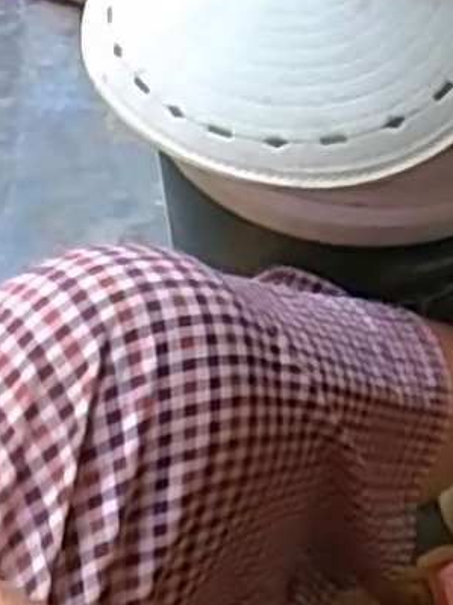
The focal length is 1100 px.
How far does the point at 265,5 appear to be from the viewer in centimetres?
51.1

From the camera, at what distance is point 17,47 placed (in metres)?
0.90

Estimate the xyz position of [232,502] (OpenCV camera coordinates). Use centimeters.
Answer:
(0.2, 6.9, 38.4)

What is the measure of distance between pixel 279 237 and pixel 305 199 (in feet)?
0.19

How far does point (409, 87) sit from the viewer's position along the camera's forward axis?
498 mm

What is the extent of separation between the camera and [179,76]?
20.41 inches

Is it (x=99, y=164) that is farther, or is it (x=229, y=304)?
(x=99, y=164)

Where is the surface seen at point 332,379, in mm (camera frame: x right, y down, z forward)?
(42, 30, 435)

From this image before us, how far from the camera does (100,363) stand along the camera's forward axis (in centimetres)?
35.1

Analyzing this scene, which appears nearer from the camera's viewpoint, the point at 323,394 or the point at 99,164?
the point at 323,394

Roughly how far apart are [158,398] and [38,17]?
643mm

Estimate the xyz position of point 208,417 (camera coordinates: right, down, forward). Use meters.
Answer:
(-0.006, 0.038, 0.366)

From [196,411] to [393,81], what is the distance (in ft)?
0.69

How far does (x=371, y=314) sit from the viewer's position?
0.52 meters

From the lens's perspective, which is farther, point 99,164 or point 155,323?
point 99,164

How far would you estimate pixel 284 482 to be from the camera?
41.1cm

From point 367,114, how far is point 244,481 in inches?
7.56

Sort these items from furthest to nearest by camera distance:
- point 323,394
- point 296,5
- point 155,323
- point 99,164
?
point 99,164 > point 296,5 > point 323,394 > point 155,323

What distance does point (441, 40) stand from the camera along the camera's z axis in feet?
1.65

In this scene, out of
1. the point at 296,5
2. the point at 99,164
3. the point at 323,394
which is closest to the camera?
the point at 323,394

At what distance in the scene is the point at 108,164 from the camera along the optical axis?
861mm

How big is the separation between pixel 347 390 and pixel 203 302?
97 mm

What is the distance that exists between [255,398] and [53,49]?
58.4 cm
